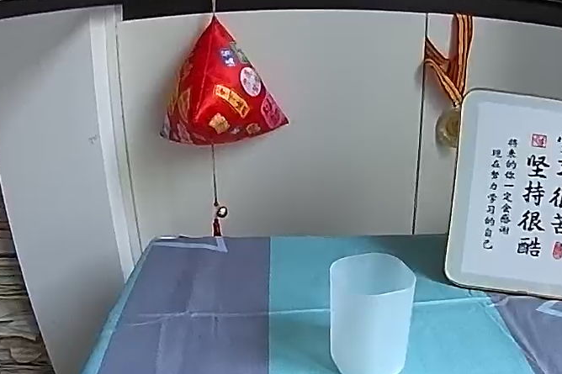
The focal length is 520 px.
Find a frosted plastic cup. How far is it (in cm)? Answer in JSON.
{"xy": [368, 312], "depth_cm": 42.7}
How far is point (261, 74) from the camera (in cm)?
81.2
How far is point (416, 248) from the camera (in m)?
0.702
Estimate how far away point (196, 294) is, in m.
0.581
